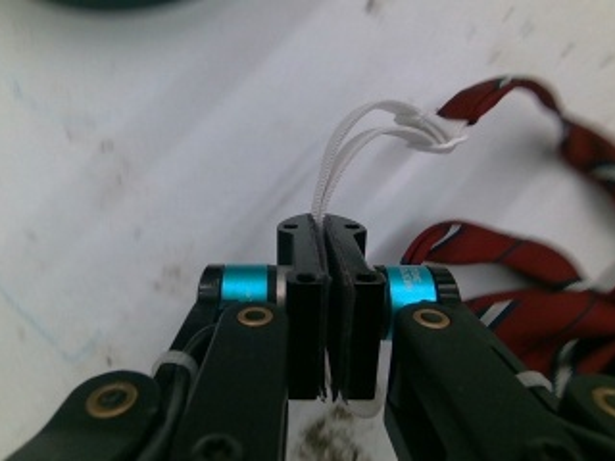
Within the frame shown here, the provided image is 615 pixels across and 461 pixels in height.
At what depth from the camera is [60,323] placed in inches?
5.30

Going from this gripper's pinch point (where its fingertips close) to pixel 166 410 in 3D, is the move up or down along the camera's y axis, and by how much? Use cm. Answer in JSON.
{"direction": "down", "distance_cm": 1.7}

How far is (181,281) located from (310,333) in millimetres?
73

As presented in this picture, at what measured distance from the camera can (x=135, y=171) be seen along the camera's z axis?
0.15 meters

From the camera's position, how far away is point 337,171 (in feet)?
0.48

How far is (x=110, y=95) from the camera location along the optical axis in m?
0.15

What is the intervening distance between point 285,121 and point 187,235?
0.06 m

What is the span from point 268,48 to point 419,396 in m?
0.14

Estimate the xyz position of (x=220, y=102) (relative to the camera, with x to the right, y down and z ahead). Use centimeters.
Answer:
(-3.3, -4.8, 15.5)

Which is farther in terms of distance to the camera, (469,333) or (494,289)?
(494,289)

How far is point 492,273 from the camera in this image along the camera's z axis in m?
0.14

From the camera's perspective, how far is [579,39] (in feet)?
0.54

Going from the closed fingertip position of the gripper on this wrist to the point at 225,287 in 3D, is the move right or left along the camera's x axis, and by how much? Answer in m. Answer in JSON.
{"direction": "left", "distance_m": 0.018}

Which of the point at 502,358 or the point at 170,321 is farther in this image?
the point at 170,321

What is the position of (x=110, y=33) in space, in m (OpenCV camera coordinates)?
(-0.078, -0.079, 0.160)

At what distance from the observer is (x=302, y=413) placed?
13.2 cm

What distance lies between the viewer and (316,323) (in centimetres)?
8.1

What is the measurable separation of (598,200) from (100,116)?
0.18 metres

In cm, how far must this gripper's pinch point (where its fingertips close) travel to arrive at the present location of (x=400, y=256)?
4.3

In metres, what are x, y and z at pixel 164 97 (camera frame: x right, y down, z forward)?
(-0.054, -0.051, 0.154)

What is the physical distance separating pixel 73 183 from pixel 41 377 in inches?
2.66

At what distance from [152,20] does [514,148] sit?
0.15 metres

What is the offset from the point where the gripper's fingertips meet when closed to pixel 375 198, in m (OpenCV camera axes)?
(0.022, -0.019, 0.035)

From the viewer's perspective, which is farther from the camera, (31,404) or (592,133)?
(592,133)

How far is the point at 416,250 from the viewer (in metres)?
0.14

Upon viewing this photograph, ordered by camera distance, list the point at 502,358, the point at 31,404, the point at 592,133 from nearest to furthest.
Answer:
the point at 502,358 → the point at 31,404 → the point at 592,133

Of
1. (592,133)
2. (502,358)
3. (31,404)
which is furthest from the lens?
(592,133)
